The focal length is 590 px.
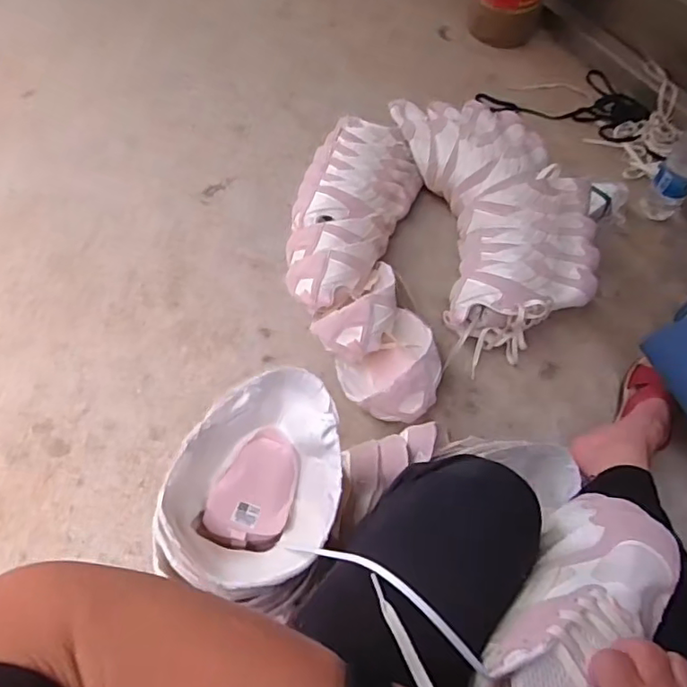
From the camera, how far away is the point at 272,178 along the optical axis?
118.9cm

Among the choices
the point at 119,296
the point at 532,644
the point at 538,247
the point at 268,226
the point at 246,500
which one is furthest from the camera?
the point at 268,226

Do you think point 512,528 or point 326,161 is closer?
point 512,528

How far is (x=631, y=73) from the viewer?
4.124 ft

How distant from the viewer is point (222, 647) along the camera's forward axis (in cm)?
22.9

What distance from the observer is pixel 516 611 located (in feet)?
1.460

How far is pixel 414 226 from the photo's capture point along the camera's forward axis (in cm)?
112.7

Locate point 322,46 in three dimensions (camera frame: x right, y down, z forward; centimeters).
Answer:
(-4.8, -67.6, 134.1)

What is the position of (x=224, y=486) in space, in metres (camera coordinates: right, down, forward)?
(-0.118, 0.142, 0.585)

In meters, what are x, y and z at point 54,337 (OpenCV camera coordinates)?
(-0.486, -0.010, 0.992)

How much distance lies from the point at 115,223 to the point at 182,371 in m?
0.346

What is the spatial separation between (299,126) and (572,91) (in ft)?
1.967

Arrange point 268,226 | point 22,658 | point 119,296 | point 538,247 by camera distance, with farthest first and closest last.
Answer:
point 268,226 → point 119,296 → point 538,247 → point 22,658

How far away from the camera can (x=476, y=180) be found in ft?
3.317

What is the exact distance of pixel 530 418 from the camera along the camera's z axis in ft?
3.127

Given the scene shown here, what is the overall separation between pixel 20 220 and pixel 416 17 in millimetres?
1006

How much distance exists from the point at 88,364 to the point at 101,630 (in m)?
0.823

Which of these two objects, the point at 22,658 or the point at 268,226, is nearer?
the point at 22,658

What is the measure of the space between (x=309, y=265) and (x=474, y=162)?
34.4cm

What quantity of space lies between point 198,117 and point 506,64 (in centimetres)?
69.9

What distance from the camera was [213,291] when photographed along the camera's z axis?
1.027 m

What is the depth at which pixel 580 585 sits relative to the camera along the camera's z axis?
0.447m

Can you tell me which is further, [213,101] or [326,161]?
[213,101]
